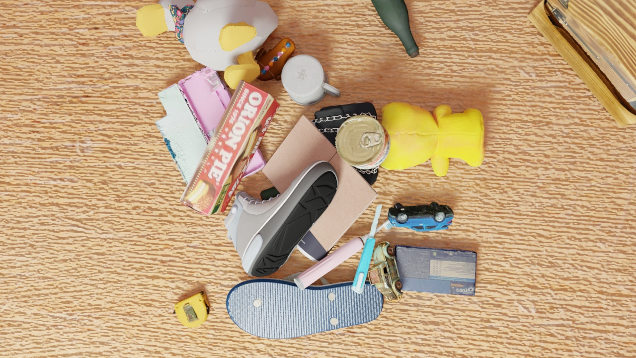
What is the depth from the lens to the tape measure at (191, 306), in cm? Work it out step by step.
Edges: (177, 318), (208, 303)
Real size parallel to the image plane ~ 6.7 cm
Apparent size = sqrt((208 - 177)**2 + (318 - 303)**2) = 34 px
Focal length ~ 460 px
Depth = focal length * real size / apparent size = 460 * 6.7 / 34 = 90.6 cm
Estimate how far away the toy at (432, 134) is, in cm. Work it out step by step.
Edges: (382, 125), (484, 125)
Real size parallel to the image plane ~ 18.7 cm
Apparent size = 484 - 382 = 102 px
Depth = focal length * real size / apparent size = 460 * 18.7 / 102 = 84.3 cm
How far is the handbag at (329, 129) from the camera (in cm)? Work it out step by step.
Edges: (315, 112), (377, 178)
Real size parallel to the image plane ~ 16.6 cm
Apparent size = sqrt((377 - 315)**2 + (178 - 112)**2) = 91 px
Depth = focal length * real size / apparent size = 460 * 16.6 / 91 = 83.9 cm
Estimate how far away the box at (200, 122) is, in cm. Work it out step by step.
Edges: (191, 74), (246, 177)
Real size parallel to the image plane ~ 23.0 cm
Apparent size = sqrt((246 - 191)**2 + (177 - 74)**2) = 117 px
Depth = focal length * real size / apparent size = 460 * 23.0 / 117 = 90.4 cm
